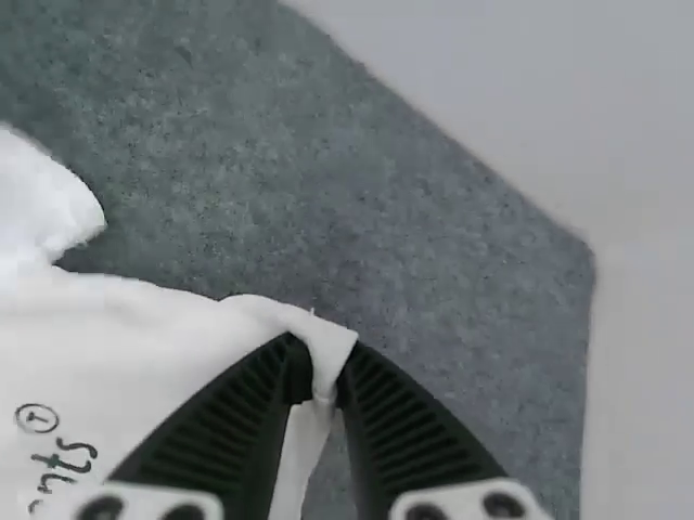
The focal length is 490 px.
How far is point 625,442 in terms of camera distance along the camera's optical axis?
481 millimetres

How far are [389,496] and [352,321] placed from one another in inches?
10.75

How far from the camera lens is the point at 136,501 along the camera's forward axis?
0.071 meters

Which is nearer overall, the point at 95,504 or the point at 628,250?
the point at 95,504

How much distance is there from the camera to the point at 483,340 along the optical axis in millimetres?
429

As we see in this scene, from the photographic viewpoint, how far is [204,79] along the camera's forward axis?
329mm

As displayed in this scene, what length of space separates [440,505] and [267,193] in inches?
11.24

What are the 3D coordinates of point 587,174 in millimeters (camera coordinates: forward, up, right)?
(480, 84, 224)

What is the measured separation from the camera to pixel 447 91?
43.5 centimetres

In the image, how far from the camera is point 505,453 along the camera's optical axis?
41.6 cm

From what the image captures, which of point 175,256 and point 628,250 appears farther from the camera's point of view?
point 628,250

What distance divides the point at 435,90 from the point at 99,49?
10.49 inches

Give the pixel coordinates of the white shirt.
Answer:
(131, 326)

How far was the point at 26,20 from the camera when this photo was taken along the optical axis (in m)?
0.272

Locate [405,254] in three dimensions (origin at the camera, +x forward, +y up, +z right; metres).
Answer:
(0.399, 0.005, 0.039)

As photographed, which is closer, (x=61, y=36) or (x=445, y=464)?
(x=445, y=464)

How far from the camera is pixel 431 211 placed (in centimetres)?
42.8

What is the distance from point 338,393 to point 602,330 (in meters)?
0.495
